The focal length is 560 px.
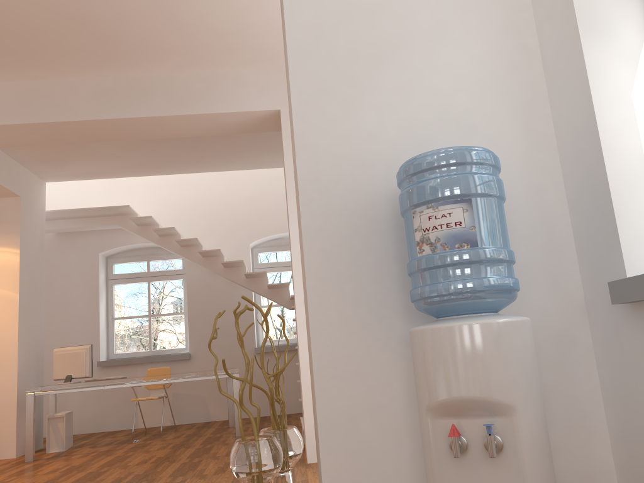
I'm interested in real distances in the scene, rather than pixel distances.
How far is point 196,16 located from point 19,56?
1545 mm

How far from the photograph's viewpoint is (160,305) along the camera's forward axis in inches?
413

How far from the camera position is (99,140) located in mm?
5290

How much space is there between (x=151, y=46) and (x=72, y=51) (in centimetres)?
63

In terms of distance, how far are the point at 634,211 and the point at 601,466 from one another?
38.4 inches

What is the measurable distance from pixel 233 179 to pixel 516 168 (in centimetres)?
695

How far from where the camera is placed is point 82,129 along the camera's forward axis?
501 cm

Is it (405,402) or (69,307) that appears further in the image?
(69,307)

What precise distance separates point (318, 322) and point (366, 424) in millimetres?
422

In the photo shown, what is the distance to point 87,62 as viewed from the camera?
468cm

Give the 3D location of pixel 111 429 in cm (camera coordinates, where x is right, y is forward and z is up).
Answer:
(-305, 805, -271)

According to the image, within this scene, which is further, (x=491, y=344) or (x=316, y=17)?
(x=316, y=17)

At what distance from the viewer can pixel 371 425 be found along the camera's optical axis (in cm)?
211

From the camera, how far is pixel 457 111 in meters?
2.39

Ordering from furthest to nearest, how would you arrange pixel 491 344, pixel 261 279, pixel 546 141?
1. pixel 261 279
2. pixel 546 141
3. pixel 491 344

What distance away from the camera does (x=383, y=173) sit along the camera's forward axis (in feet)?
7.60

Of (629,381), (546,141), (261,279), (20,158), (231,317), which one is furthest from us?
(231,317)

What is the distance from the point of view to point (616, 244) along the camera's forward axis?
6.63ft

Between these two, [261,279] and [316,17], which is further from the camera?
[261,279]

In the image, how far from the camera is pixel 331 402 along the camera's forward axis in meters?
2.12

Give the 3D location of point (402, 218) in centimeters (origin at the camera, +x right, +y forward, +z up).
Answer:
(33, 228, 9)

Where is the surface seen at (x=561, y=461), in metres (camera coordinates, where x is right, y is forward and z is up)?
(0.92, 2.13, -0.84)

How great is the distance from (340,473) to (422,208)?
1026 millimetres
